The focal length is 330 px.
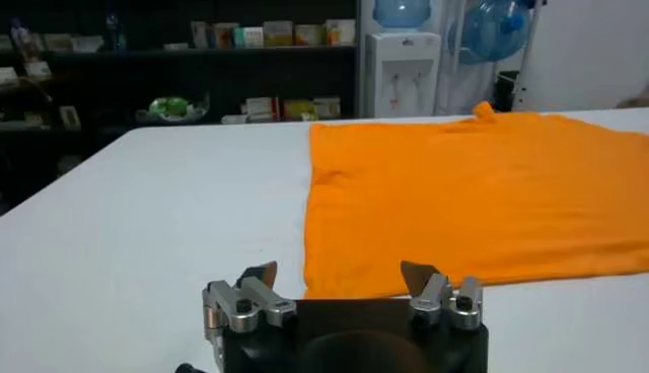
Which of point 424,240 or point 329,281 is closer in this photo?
point 329,281

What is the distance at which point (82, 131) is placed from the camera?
5.313ft

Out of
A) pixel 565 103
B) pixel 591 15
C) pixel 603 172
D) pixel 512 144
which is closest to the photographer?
pixel 603 172

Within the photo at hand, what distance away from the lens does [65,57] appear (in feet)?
5.142

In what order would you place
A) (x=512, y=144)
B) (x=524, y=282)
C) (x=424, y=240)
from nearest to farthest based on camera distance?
(x=524, y=282) → (x=424, y=240) → (x=512, y=144)

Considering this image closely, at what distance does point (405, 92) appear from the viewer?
1.611 m

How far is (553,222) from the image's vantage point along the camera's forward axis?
1.147ft

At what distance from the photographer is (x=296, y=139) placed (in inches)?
23.58

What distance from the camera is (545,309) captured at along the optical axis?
255 mm

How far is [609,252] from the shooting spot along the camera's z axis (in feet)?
1.008

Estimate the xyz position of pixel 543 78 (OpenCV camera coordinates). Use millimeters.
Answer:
(1275, -656, 1951)

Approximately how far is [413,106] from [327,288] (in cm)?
151.6

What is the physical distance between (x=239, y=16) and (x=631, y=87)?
2336 mm

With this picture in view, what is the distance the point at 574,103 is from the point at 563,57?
12.41 inches

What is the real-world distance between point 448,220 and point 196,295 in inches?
10.29

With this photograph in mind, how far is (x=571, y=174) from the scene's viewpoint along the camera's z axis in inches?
17.51

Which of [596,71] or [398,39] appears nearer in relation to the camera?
[398,39]

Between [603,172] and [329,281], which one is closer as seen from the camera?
[329,281]

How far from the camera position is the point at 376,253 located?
12.41 inches

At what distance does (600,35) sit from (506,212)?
86.01 inches

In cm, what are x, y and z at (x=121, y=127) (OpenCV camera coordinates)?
(-109.0, -32.9, 174.3)

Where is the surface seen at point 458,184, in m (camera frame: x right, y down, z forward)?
(0.169, -0.006, 0.429)

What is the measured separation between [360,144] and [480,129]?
0.774 feet
